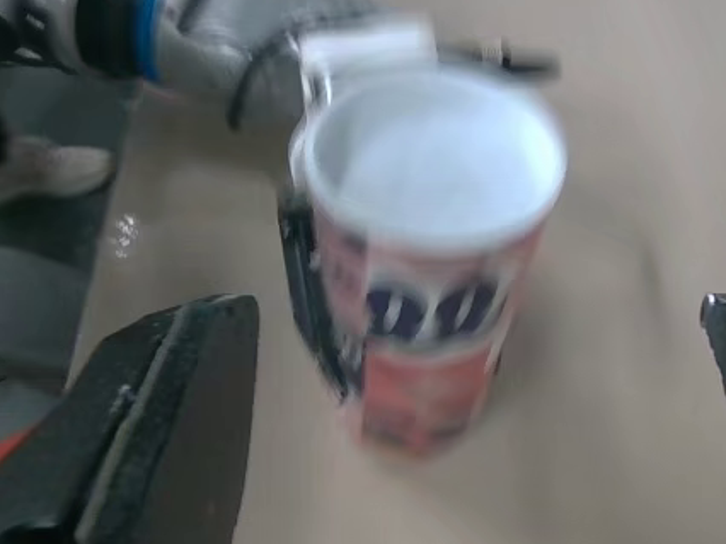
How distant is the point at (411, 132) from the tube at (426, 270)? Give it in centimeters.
4.2 cm
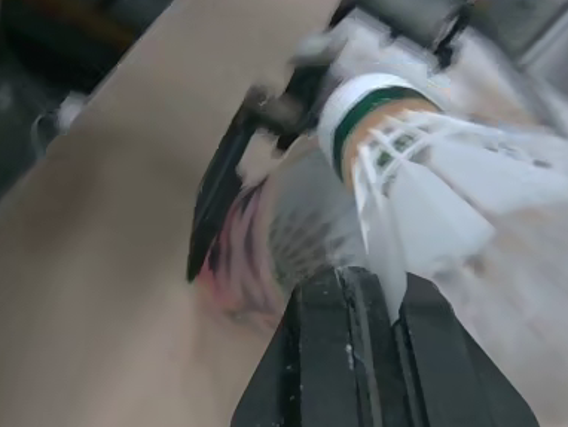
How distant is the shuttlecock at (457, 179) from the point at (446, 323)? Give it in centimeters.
4.4 cm
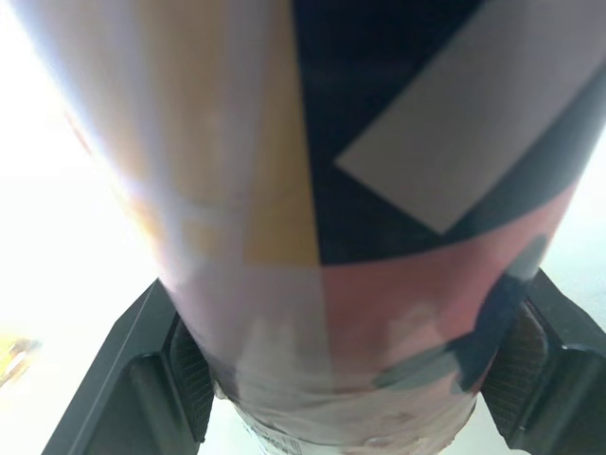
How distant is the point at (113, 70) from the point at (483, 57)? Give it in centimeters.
3.8 cm
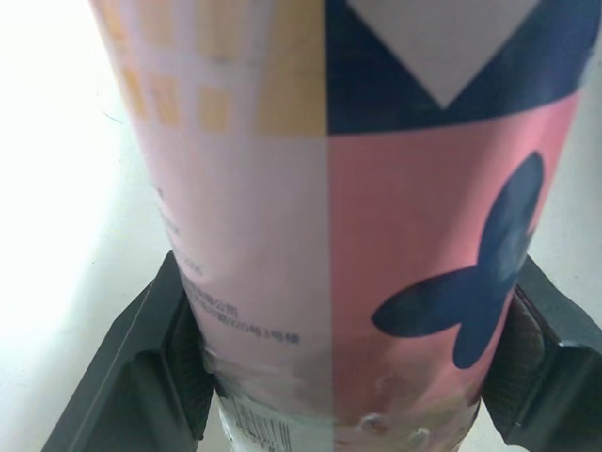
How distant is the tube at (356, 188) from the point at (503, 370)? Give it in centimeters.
4.6 cm
